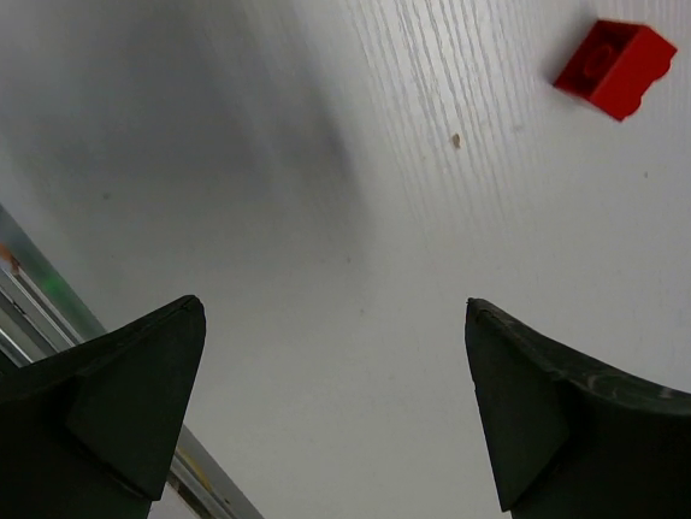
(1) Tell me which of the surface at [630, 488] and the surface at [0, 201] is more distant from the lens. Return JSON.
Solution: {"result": "surface at [0, 201]"}
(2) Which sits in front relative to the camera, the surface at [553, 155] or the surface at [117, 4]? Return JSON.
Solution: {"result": "surface at [117, 4]"}
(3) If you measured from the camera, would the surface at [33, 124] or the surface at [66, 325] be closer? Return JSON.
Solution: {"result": "surface at [33, 124]"}
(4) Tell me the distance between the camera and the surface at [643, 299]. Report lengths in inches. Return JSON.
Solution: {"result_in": 11}
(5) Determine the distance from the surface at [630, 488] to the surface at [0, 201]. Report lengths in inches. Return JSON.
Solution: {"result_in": 10}
